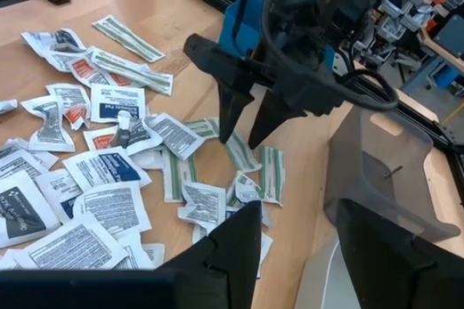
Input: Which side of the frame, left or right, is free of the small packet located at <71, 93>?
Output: Right.
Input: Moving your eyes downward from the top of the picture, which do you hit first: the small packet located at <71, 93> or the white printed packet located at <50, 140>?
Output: The small packet.
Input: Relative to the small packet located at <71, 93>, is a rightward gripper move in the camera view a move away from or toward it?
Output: Away from.
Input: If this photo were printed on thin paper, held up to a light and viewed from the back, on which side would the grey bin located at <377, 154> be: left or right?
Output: Left.
